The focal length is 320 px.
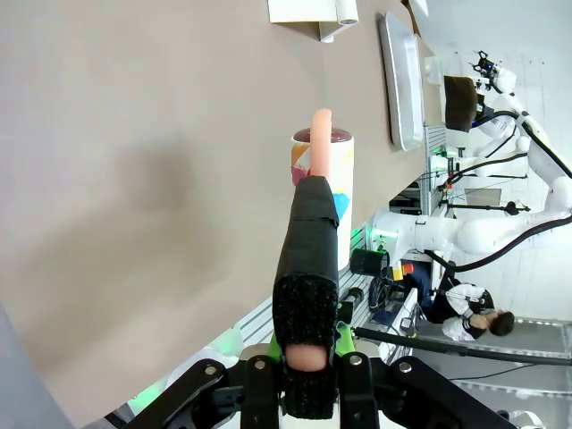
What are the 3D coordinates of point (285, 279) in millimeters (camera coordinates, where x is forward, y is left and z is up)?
(90, 0, -17)

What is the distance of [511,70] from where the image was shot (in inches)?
107.12

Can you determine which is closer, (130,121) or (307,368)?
(307,368)

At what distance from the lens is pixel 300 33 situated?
40.7cm

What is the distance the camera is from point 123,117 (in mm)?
223

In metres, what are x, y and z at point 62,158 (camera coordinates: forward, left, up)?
(0.186, 0.157, 0.042)

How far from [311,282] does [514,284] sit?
445.1 cm

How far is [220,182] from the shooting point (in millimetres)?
317

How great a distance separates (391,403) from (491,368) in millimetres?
3843

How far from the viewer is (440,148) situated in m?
2.46

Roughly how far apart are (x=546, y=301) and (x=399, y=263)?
3.60m

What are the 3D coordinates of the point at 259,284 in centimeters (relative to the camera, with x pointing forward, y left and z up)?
(38.0, 3.2, -7.8)

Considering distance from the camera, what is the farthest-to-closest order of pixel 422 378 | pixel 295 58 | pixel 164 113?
1. pixel 295 58
2. pixel 164 113
3. pixel 422 378

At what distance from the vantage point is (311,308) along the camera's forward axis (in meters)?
0.09

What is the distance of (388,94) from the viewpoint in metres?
0.72

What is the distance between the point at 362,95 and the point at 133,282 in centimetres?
53.7

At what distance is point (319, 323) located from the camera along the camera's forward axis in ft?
0.30

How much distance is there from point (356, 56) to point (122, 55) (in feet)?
1.57

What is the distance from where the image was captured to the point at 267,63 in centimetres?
35.8

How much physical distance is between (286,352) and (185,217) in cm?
21.4

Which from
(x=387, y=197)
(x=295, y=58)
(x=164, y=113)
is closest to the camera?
(x=164, y=113)

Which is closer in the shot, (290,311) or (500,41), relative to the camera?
(290,311)
